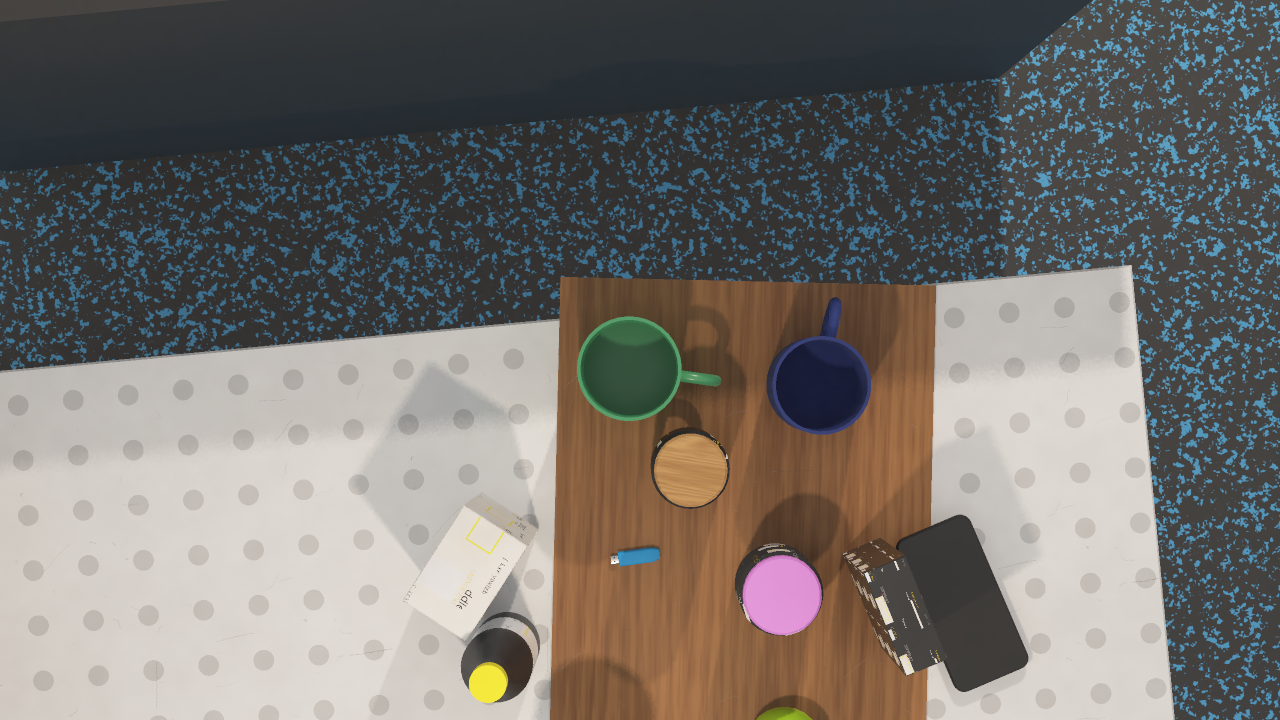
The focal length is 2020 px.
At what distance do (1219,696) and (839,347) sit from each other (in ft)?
3.05

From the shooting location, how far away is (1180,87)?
2.46 m

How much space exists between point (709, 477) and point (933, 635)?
0.757 ft

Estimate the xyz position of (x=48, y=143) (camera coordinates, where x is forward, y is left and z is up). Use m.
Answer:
(2.257, 0.660, 0.242)

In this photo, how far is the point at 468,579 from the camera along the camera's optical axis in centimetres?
166.4

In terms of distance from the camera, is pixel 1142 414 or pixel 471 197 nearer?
pixel 1142 414

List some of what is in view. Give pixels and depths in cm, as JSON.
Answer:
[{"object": "phone", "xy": [964, 603], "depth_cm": 183.2}, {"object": "plug", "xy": [636, 556], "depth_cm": 183.4}]

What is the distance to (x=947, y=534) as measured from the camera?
6.012ft

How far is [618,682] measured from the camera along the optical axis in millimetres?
1841

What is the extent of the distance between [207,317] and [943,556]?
1.05m

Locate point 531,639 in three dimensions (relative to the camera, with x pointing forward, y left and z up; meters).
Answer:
(1.769, 0.095, -0.244)

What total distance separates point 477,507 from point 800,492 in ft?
1.03

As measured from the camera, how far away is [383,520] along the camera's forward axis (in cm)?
184.5

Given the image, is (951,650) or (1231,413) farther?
(1231,413)

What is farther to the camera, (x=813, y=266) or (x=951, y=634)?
(x=813, y=266)

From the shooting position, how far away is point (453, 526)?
1.66 m

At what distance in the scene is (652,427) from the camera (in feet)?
6.04

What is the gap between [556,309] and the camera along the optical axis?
2.46 metres
